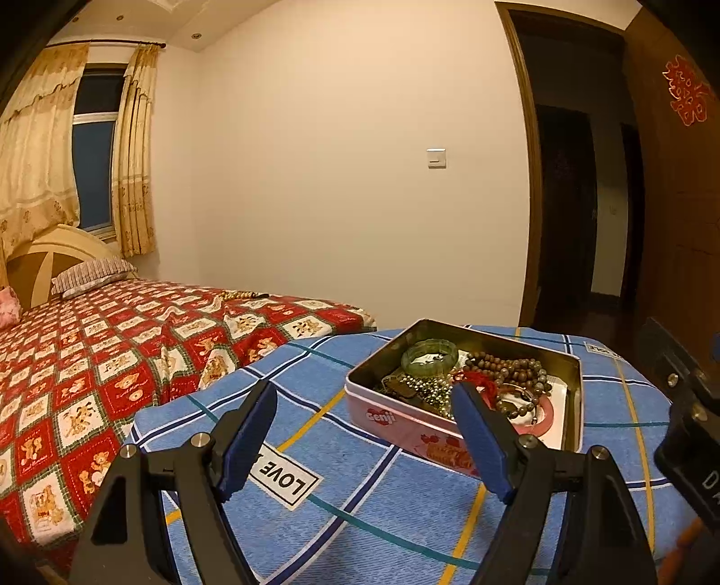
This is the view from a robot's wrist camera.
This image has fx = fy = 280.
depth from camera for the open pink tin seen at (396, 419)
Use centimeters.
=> Depth: 19.6 centimeters.
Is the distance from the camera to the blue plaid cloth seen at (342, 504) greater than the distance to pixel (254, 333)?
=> no
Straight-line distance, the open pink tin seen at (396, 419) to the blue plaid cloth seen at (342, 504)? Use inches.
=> Close to 3.0 inches.
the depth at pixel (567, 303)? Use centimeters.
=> Looks like 227.3 centimeters.
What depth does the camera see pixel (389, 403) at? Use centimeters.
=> It's about 19.8 centimeters away.
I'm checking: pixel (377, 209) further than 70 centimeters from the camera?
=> yes
